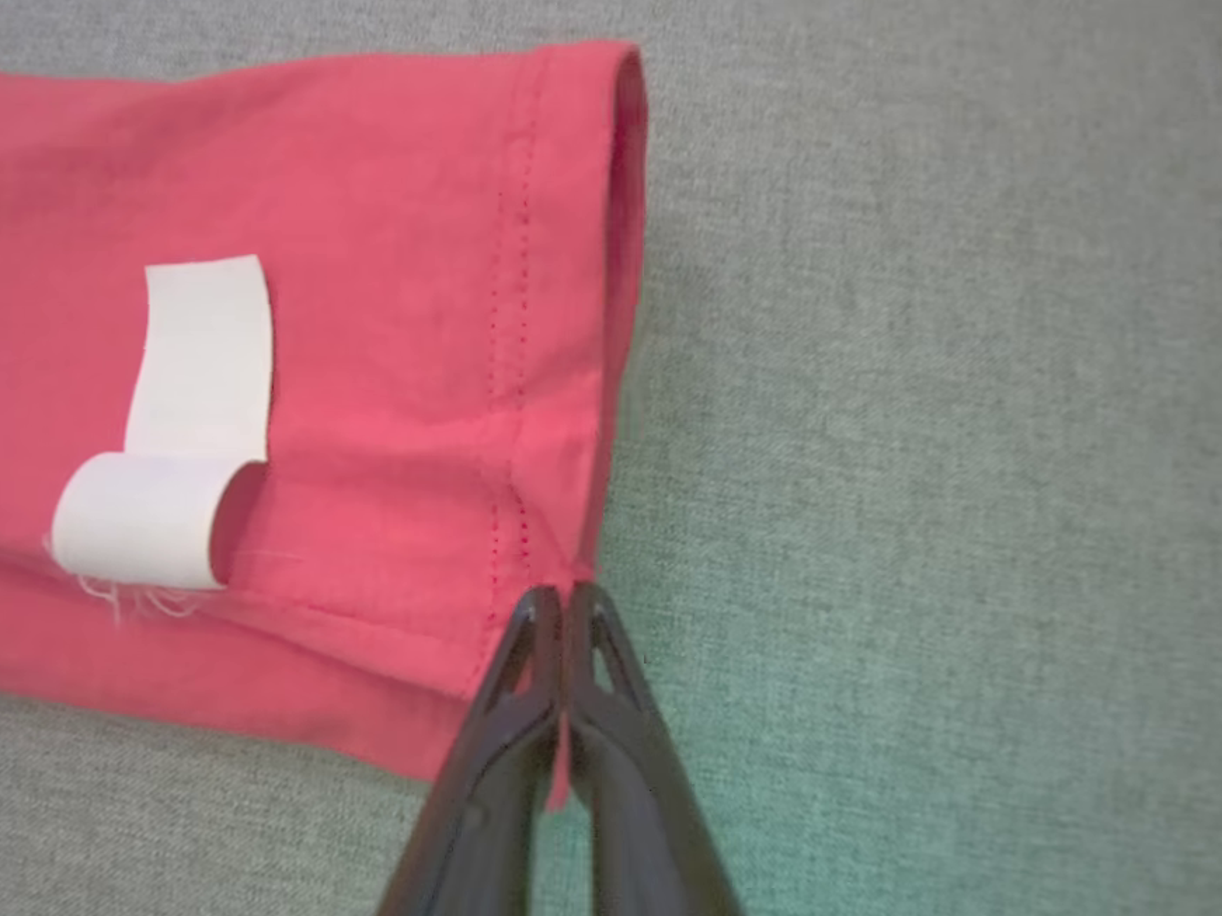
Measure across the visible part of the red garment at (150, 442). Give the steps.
Actual span ≈ 12.6 cm
Edges: (150, 84), (150, 717)
Span in the image = 717 - 84 = 633 px
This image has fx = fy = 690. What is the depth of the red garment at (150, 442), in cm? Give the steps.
Distance from the camera = focal length × actual span / span in the image = 690 × 12.6 / 633 = 13.7 cm
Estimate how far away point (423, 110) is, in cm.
12.6
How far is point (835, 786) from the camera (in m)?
0.12
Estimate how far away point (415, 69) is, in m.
0.13
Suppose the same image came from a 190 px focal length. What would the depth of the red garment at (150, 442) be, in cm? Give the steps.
Distance from the camera = focal length × actual span / span in the image = 190 × 12.6 / 633 = 3.8 cm
